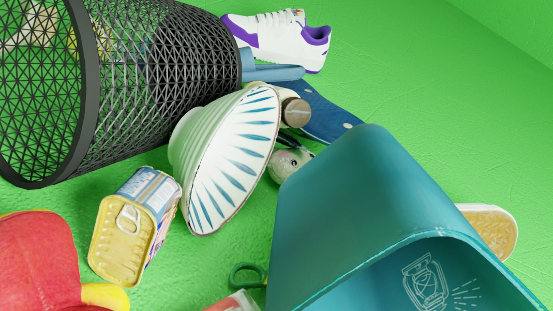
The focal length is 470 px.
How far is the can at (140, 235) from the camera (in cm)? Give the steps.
Edges: (153, 168), (109, 282)
Actual size across the view: about 11.1 cm
Size in pixels = sqrt((153 - 109)^2 + (282 - 168)^2) = 122 px
Depth = focal length * actual size / size in pixels = 470 * 11.1 / 122 = 42.8 cm
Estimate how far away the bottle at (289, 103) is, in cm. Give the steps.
Edges: (256, 80), (302, 127)
Actual size across the view: about 9.6 cm
Size in pixels = sqrt((302 - 256)^2 + (127 - 80)^2) = 66 px
Depth = focal length * actual size / size in pixels = 470 * 9.6 / 66 = 68.4 cm
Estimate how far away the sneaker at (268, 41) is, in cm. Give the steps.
Edges: (220, 17), (329, 46)
Actual size across the view: about 22.8 cm
Size in pixels = sqrt((329 - 220)^2 + (46 - 17)^2) = 113 px
Depth = focal length * actual size / size in pixels = 470 * 22.8 / 113 = 94.8 cm
